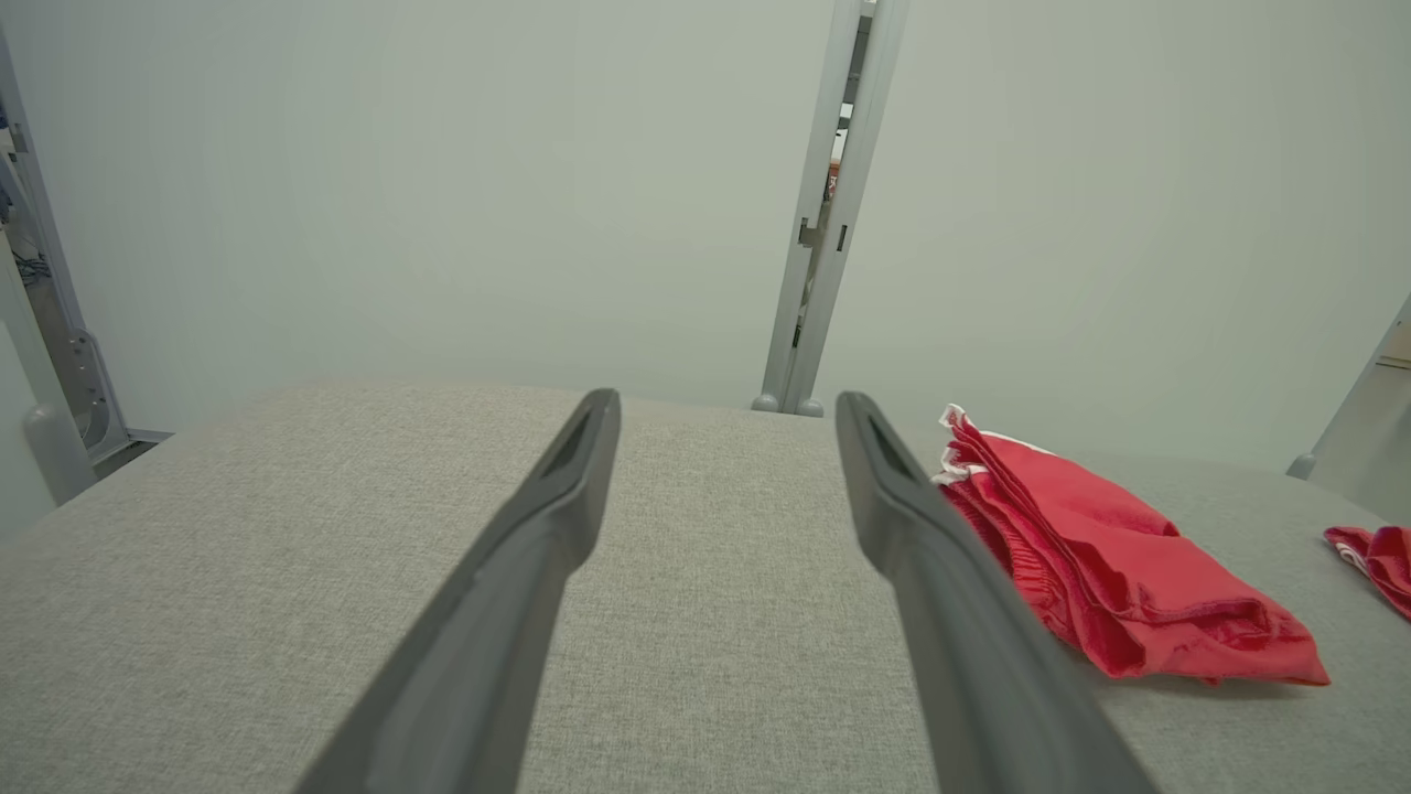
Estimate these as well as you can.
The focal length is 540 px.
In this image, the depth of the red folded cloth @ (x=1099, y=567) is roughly 25.0 centimeters.
